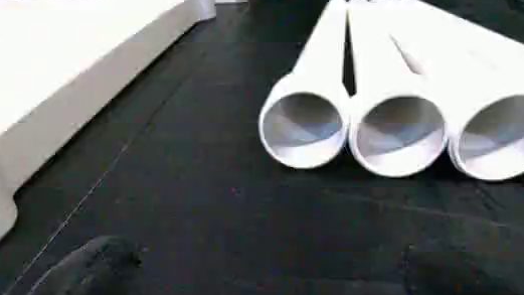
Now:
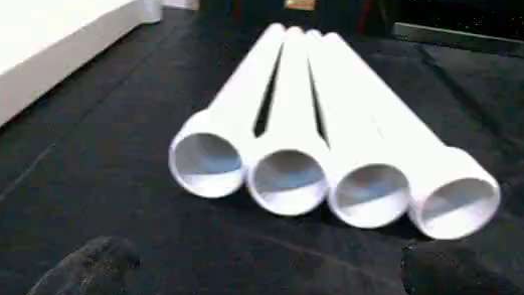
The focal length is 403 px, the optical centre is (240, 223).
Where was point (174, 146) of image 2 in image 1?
[262, 116]
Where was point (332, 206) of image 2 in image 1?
[455, 159]
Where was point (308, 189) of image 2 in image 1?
[419, 145]
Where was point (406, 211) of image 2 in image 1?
out of view
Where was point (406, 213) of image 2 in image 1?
out of view
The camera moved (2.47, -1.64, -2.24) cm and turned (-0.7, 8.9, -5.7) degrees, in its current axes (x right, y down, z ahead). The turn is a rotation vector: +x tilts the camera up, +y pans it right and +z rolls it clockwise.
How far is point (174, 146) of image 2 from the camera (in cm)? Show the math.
In image 1: (262, 116)
Lens distortion: small
Corrected for the turn = (262, 116) rotated by (0.7, -8.9, 5.7) degrees = (210, 110)
Shift in x = 210 - 174 = 36 px
Pixels from centre = 210 - 240 = -30 px
Depth = (focal length * move right - pixels from centre * move ahead) / shift = (403 * 2.47 - (-30) * (-2.24)) / 36 = (995.41 - 67.2) / 36 = 928.21 / 36 = 25.8 cm
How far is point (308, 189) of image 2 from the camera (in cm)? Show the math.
In image 1: (419, 145)
Lens distortion: small
Corrected for the turn = (419, 145) rotated by (0.7, -8.9, 5.7) degrees = (355, 159)
Shift in x = 355 - 308 = 47 px
Pixels from centre = 355 - 240 = 115 px
Depth = (focal length * move right - pixels from centre * move ahead) / shift = (403 * 2.47 - 115 * (-2.24)) / 47 = (995.41 - (-257.6)) / 47 = 1253.01 / 47 = 26.7 cm
